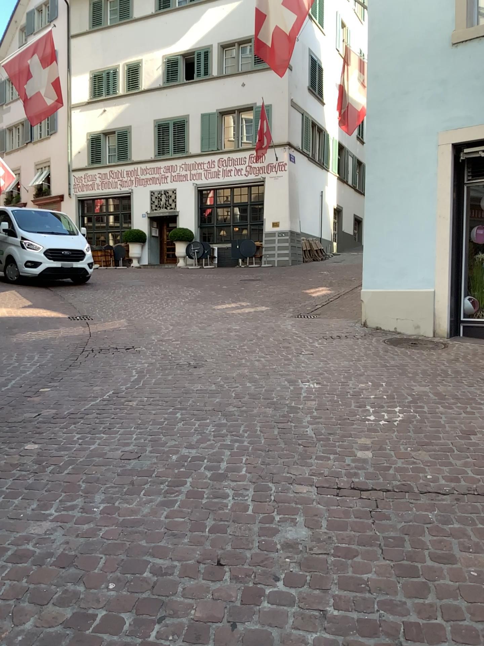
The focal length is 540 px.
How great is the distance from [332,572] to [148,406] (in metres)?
2.39

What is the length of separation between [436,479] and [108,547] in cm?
169

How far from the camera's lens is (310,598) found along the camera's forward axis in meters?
1.97

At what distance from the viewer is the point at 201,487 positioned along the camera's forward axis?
2850mm

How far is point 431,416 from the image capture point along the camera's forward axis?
3.80m

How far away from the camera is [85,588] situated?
2066 mm

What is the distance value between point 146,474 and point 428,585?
1.60m

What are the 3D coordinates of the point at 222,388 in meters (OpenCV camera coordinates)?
(-0.18, 0.58, 4.63)

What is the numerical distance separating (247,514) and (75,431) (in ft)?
5.46

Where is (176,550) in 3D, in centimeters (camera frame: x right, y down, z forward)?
(-28, 97, 228)

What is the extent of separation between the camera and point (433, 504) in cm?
258

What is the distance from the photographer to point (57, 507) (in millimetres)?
2680

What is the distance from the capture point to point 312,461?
3.11 metres

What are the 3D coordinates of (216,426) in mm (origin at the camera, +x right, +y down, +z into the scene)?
(-183, 734, 3746)

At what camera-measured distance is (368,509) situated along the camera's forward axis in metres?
2.56

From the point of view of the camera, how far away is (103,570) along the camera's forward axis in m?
2.17
